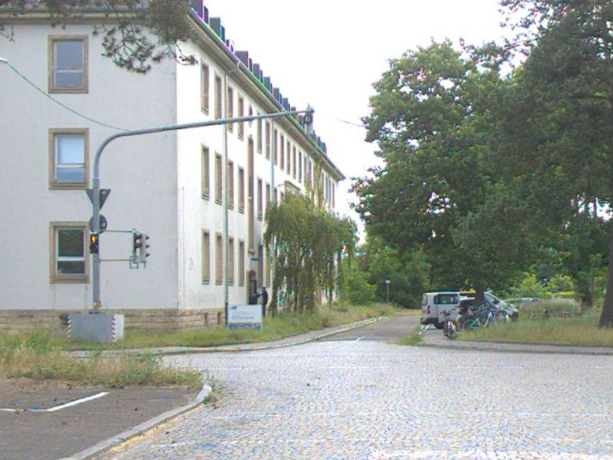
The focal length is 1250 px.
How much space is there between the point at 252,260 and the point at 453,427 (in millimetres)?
51798

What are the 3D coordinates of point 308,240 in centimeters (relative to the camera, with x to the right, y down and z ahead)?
(9, 52, 6826)

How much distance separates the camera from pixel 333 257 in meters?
71.0

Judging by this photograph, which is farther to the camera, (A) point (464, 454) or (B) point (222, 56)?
(B) point (222, 56)

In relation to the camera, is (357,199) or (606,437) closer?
(606,437)

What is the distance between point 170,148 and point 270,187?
24.1 m

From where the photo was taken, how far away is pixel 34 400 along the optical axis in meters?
19.2

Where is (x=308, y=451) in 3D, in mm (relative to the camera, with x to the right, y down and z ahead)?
(23, 2172, 12885)

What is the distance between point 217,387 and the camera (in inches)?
885

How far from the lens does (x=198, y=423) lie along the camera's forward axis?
16.6m

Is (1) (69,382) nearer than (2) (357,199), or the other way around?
(1) (69,382)

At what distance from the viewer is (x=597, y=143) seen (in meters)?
41.4

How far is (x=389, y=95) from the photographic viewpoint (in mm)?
60257

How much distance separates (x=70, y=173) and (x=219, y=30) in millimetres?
14746

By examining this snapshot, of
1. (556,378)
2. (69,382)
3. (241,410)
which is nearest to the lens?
(241,410)

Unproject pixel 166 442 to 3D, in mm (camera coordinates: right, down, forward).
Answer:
(-1585, 2317, 14509)

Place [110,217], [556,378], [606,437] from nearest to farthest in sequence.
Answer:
[606,437] < [556,378] < [110,217]

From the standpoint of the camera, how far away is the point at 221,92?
58.7 metres

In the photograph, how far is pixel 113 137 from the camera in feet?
164

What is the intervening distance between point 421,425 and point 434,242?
43.5m

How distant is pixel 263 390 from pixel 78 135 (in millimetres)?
30406

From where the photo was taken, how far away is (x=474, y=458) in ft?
39.1

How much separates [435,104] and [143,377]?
1483 inches
